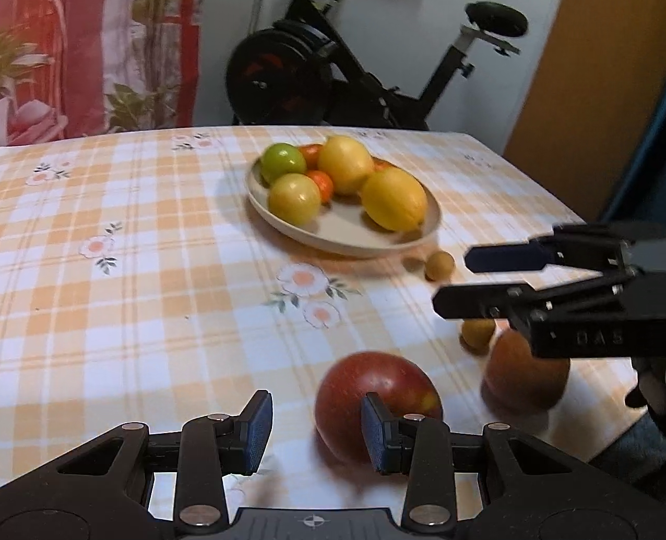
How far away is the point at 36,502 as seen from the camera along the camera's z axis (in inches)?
1.83

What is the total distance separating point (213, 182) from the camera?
387 millimetres

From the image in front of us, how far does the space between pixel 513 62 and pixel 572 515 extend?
1576mm

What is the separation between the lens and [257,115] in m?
1.472

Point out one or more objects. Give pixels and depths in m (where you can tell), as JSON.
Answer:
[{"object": "exercise bike", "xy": [323, 70], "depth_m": 1.265}, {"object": "orange-checked flowered cloth", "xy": [88, 279], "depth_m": 0.254}, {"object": "red apple", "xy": [375, 388]}, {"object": "beige plate", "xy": [344, 229], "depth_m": 0.357}]

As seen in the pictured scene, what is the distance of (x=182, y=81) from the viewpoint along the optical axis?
917mm

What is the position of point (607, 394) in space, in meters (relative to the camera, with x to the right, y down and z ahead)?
(0.246, 0.102, 0.270)

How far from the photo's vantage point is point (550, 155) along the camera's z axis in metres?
0.852

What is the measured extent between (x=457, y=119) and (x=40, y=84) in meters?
1.402

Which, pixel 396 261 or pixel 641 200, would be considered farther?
pixel 641 200

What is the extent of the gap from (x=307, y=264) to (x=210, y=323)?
0.098 metres

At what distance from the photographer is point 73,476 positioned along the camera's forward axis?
0.188 ft

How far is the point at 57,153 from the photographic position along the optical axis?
0.396 meters

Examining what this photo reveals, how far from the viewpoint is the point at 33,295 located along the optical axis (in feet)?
0.748

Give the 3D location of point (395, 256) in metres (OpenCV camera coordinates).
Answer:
(0.056, -0.012, 0.348)

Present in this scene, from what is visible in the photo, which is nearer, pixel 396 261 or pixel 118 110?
pixel 396 261

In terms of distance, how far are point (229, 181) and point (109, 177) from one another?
135 mm

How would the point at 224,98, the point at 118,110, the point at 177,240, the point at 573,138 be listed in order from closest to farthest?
the point at 177,240, the point at 118,110, the point at 573,138, the point at 224,98
